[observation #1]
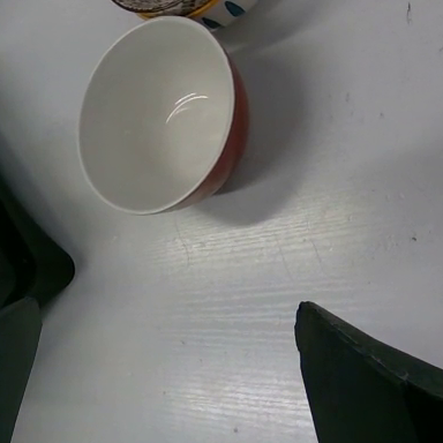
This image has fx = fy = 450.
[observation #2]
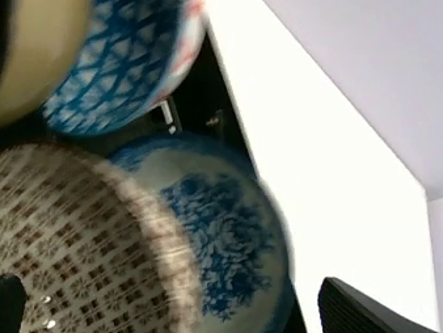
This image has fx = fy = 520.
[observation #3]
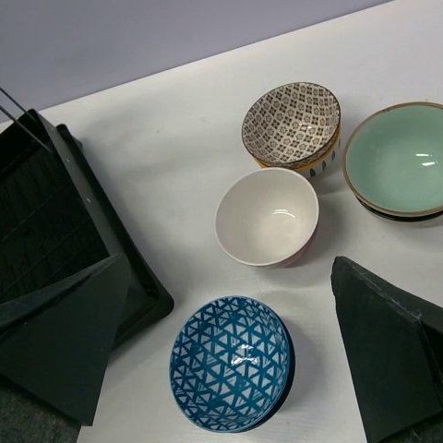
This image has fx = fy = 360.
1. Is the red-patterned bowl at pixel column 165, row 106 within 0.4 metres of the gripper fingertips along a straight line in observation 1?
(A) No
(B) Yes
B
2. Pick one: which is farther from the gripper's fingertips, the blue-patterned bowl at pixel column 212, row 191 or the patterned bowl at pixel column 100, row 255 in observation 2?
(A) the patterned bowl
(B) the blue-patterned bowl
B
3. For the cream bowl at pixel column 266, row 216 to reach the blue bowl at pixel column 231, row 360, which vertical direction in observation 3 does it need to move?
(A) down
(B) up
A
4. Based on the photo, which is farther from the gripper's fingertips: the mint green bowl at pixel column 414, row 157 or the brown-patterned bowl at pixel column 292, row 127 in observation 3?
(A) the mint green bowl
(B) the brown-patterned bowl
B
